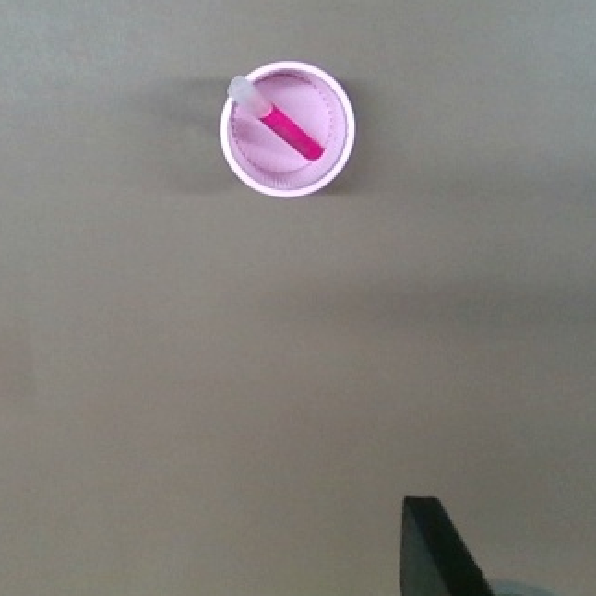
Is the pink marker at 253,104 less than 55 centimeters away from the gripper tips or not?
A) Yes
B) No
A
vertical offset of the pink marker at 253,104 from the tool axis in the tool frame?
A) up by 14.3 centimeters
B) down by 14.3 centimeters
A
